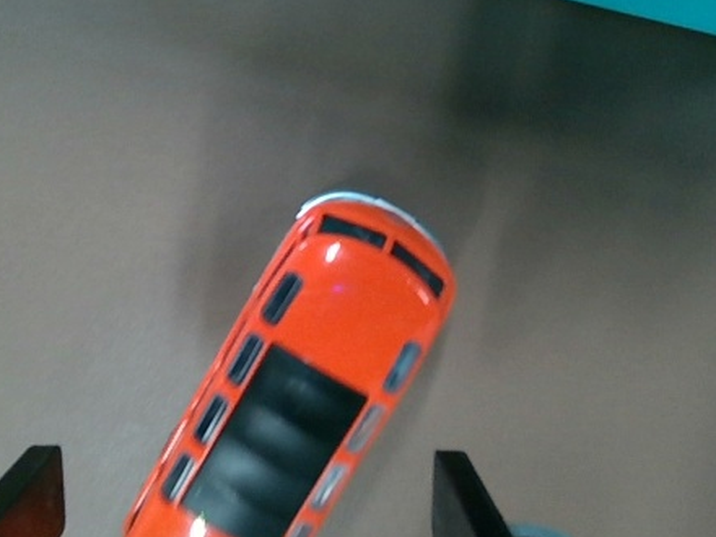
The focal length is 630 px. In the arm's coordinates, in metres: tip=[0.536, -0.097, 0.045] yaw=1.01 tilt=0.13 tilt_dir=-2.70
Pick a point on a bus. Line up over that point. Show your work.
Bus: at (292, 404)
Where the gripper would land: (253, 464)
Gap right in the picture ≈ 0.010 m
Gap up in the picture ≈ 0.017 m
Picture right, in the arm's axes = (cos(yaw), sin(yaw)) = (cos(1.01), sin(1.01)) = (0.532, 0.847)
Picture up, in the arm's axes = (-sin(yaw), cos(yaw)) = (-0.847, 0.532)
Move = gap right × picture right + gap up × picture up = 0.010 × (0.532, 0.847) + 0.017 × (-0.847, 0.532) = (-0.009, 0.018) m
New position = tip + move = (0.536, -0.097) + (-0.009, 0.018) = (0.527, -0.079) m
Distance to move = √((-0.009)² + 0.018²) = 0.02012 m
Lined up before the move (within 0.02 m)? 0.02012 ≥ 0.02, so no
